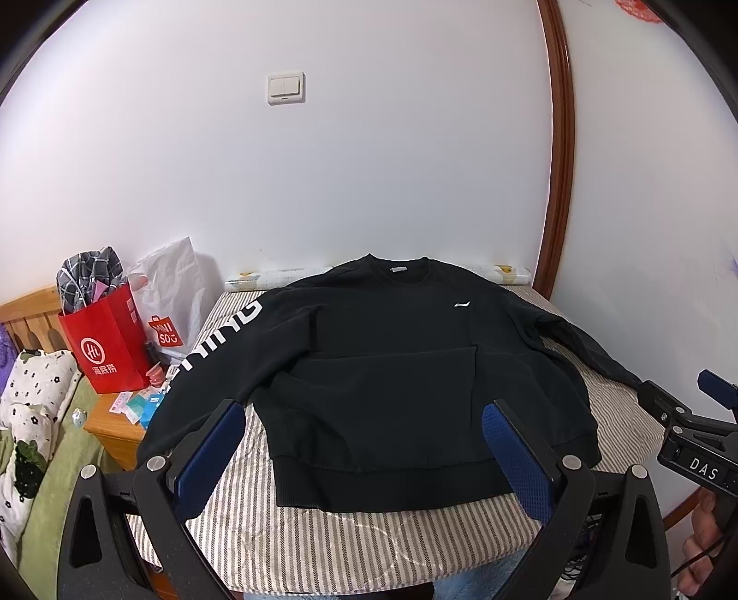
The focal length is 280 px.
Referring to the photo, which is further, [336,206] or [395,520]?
[336,206]

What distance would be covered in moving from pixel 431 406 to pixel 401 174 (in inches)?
22.34

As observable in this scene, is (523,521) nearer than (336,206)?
Yes

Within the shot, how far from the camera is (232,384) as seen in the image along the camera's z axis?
1.289 ft

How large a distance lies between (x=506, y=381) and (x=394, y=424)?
19.0 centimetres

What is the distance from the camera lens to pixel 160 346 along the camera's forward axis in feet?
2.060

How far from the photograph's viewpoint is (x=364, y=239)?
0.721 metres

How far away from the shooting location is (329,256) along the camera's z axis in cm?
73.0

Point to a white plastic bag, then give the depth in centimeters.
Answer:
(171, 296), 57.9 centimeters

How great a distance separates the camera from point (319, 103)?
0.525 meters

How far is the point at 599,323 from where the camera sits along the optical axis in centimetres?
63.6

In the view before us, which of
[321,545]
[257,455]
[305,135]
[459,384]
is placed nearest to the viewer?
[321,545]

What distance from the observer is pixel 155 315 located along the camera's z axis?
573 millimetres

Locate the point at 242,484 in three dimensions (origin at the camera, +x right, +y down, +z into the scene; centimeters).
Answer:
(-14.3, 19.2, 27.3)

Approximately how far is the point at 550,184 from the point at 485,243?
1.069 ft

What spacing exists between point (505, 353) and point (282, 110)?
2.343 feet

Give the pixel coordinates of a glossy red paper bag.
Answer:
(109, 342)

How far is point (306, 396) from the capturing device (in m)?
0.356

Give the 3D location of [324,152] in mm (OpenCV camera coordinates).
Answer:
(-98, -405, 593)
